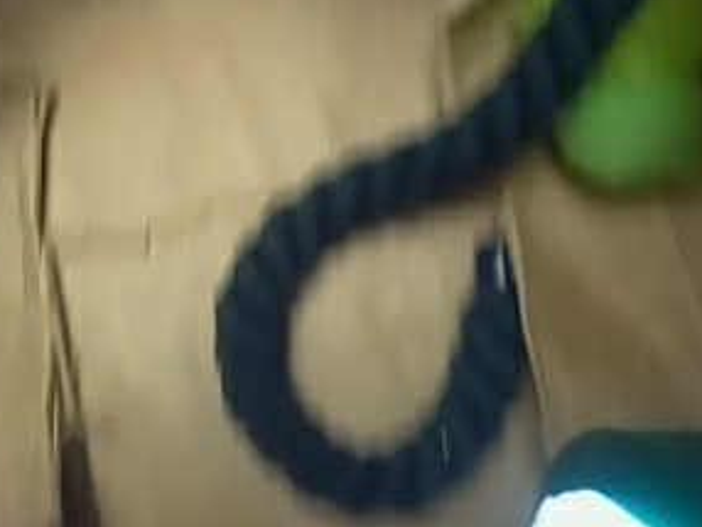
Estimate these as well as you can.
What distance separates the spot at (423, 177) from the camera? It's about 19.3 centimetres away.
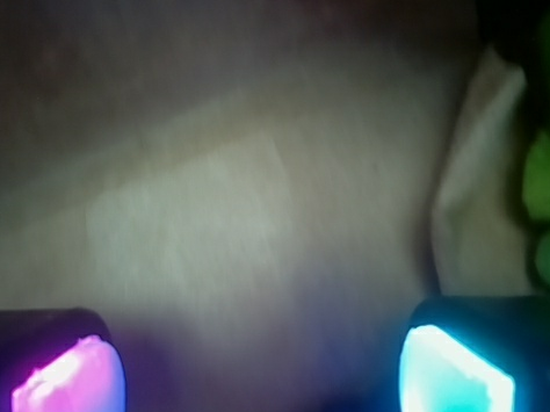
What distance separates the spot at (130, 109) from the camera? It's about 9.6 centimetres away.
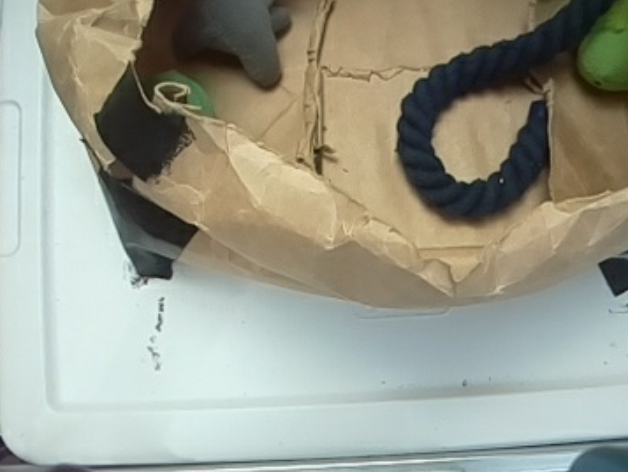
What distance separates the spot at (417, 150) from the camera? It's about 27.9 centimetres away.
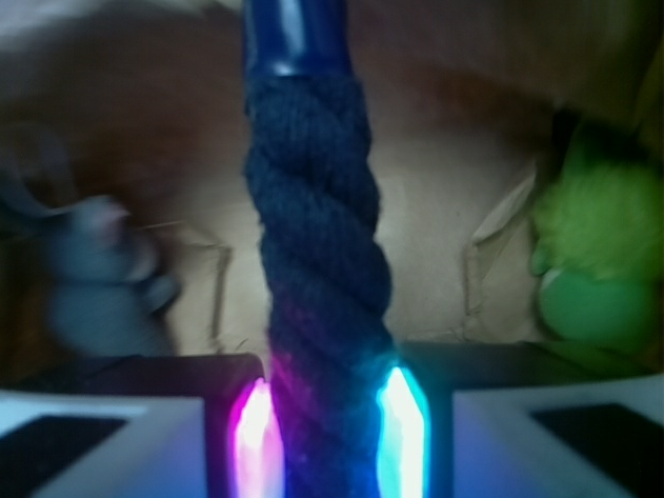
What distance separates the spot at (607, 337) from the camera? It's about 11.3 centimetres away.
